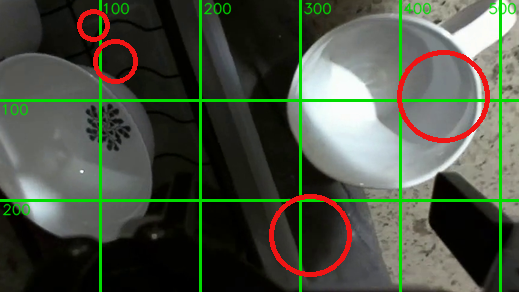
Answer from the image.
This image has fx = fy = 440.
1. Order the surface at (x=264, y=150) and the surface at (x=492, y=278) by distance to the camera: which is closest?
The surface at (x=492, y=278).
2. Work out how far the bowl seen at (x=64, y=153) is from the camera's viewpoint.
14.2 inches.
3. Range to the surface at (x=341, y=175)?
11.2 inches.
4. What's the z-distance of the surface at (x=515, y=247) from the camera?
4.3 inches.
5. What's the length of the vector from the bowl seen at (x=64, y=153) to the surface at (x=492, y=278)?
13.5 inches.
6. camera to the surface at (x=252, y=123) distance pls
13.4 inches.
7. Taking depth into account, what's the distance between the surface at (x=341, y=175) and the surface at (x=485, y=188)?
5.9 inches.
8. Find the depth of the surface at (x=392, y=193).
15.2 inches.
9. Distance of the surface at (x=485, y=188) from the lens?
14.2 inches.
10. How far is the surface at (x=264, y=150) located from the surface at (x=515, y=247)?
11.1 inches.
